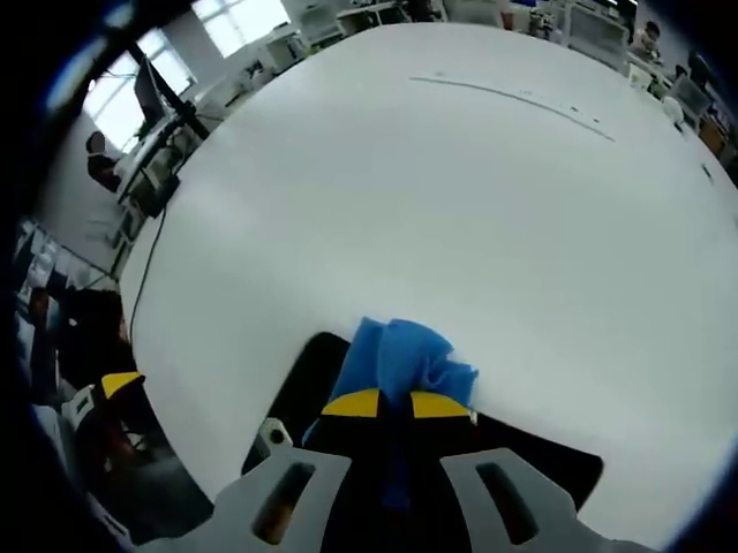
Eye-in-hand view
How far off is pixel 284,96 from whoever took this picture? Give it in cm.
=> roughly 35.6 centimetres
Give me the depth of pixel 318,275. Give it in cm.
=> roughly 17.8 centimetres
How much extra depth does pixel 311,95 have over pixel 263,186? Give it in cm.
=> roughly 7.9 centimetres
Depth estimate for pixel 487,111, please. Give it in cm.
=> roughly 21.1 centimetres
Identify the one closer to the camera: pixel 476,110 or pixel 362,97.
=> pixel 476,110
